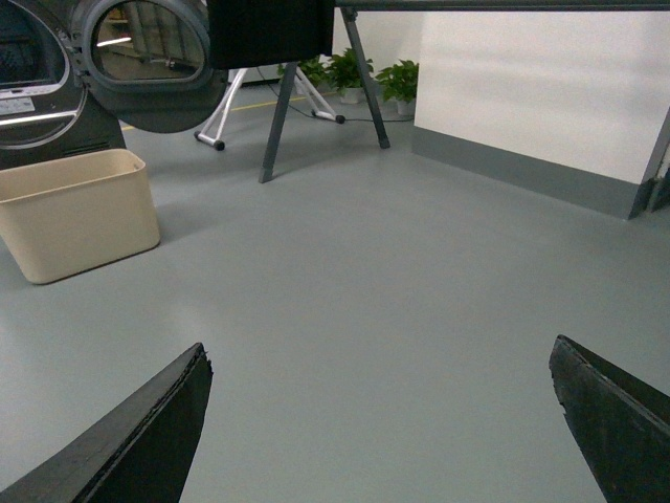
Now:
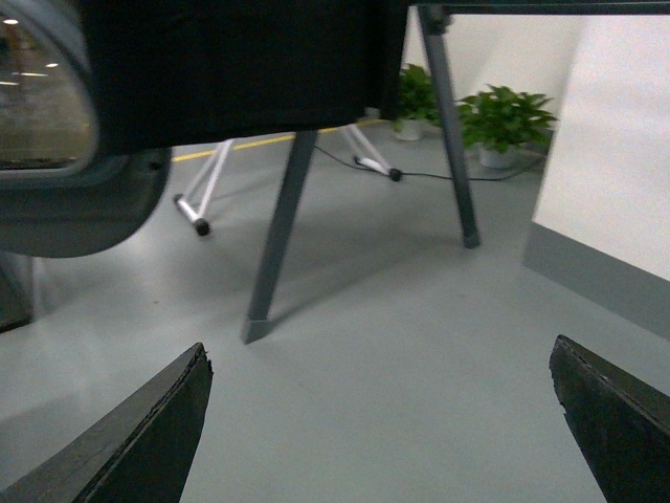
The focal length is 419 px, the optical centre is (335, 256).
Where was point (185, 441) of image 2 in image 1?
on the gripper
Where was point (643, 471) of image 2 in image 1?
on the gripper
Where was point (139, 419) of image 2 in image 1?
on the gripper
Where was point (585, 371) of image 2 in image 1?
on the gripper
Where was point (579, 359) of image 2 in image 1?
on the gripper
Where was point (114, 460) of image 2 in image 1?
on the gripper
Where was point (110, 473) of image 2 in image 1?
on the gripper
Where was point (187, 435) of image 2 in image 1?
on the gripper
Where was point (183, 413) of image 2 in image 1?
on the gripper
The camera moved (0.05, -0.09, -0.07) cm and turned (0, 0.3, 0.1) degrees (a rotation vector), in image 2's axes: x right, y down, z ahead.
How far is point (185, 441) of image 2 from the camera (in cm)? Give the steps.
Match in image 1: it moves with the camera, so can't triangulate
Estimated depth: about 8.8 cm
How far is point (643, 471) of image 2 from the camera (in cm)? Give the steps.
Match in image 1: it moves with the camera, so can't triangulate
Estimated depth: about 7.4 cm
